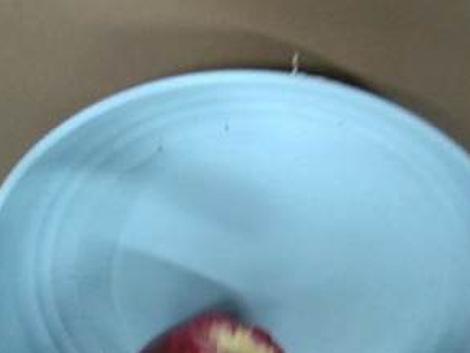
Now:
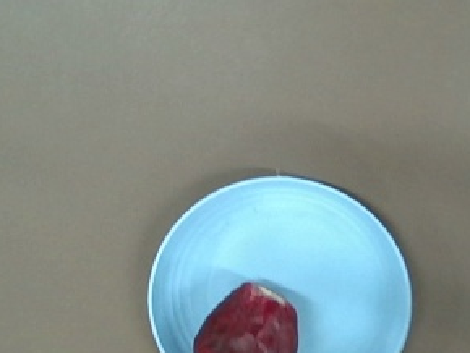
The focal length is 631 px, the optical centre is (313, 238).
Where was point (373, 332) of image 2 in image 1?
out of view
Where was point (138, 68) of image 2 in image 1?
out of view
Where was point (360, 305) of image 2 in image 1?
[410, 329]
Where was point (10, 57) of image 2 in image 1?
out of view
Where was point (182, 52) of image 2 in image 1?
out of view
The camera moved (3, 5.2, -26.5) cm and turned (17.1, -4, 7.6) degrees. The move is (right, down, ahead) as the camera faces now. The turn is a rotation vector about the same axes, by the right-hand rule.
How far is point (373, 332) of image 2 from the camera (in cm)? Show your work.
In image 1: out of view, so can't triangulate
Estimated depth: about 50.1 cm
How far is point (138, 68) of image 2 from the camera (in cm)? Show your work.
In image 1: out of view, so can't triangulate
Estimated depth: about 45.7 cm
